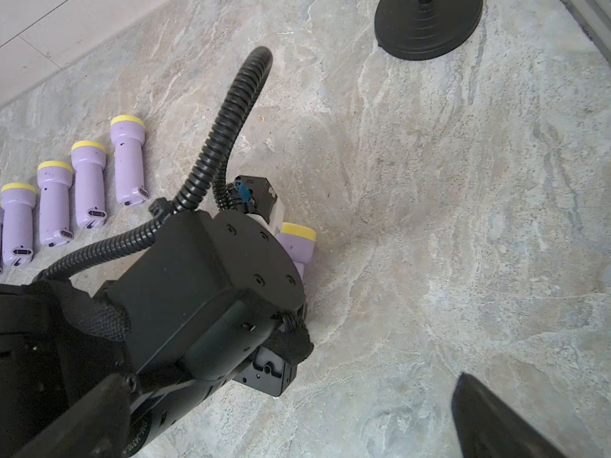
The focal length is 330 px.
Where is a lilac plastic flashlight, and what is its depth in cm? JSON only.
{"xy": [89, 154], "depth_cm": 48.3}
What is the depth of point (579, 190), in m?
0.287
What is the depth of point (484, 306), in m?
0.287
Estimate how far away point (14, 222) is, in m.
0.508
